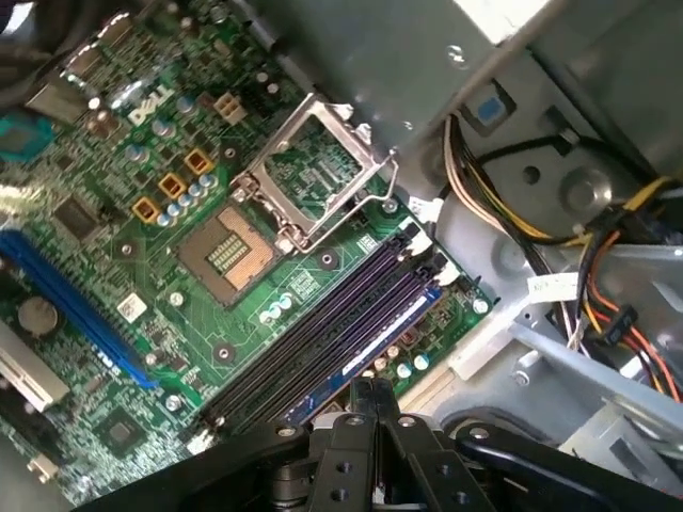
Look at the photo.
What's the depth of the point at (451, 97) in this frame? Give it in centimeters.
11.0 centimeters
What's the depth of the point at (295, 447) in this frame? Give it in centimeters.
9.9 centimeters
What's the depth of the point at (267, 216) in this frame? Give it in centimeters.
21.9 centimeters
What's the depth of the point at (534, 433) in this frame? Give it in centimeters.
23.2 centimeters
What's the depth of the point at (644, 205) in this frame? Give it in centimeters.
19.0 centimeters
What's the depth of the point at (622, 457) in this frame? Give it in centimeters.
18.7 centimeters
